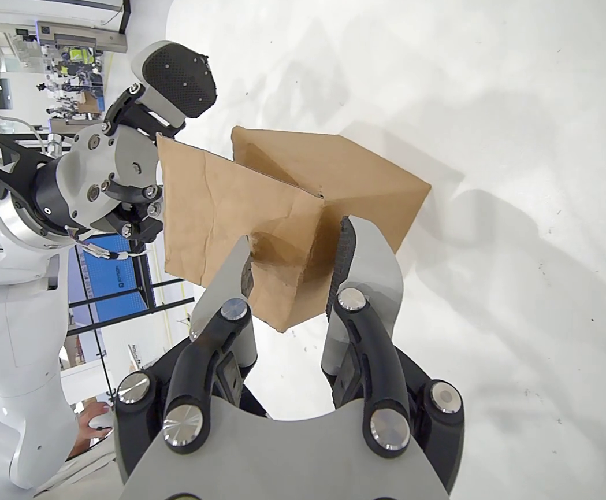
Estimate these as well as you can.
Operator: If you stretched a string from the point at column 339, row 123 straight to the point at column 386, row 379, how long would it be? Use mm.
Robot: 170 millimetres.
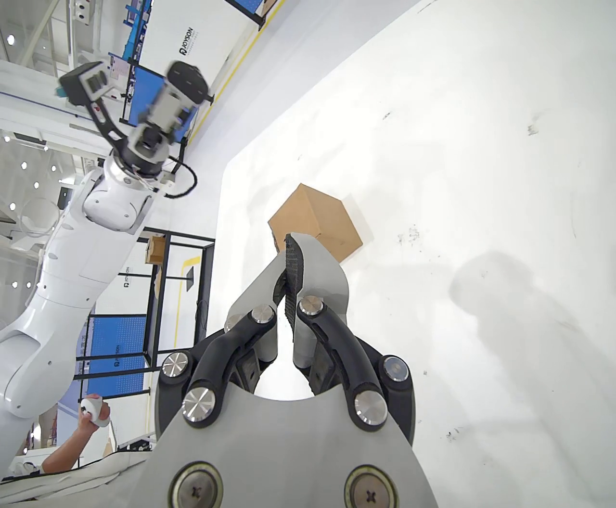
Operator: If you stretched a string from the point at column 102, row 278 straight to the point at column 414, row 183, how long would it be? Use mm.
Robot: 489 millimetres.
